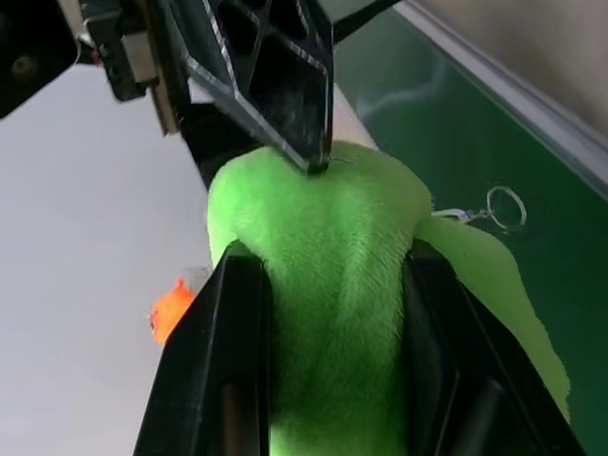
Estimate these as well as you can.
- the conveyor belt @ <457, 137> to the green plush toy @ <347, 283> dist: 18.1 centimetres
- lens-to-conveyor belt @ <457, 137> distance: 23.5 centimetres
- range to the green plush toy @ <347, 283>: 7.8 centimetres
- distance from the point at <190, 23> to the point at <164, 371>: 6.5 centimetres
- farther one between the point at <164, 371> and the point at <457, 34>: the point at <457, 34>
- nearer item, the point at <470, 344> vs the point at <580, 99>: the point at <470, 344>
